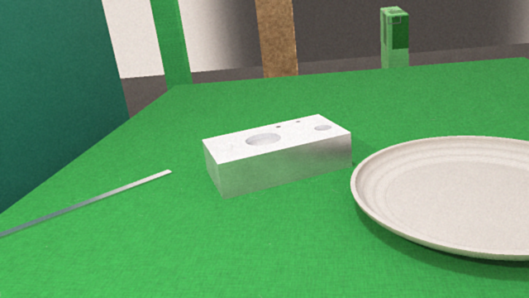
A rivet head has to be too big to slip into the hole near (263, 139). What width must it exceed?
5 cm
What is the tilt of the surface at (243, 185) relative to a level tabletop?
90°
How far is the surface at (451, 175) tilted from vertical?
90°
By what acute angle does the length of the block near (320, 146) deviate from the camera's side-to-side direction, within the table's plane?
19°
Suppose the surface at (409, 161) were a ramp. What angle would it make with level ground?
21°
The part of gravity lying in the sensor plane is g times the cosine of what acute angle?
21°
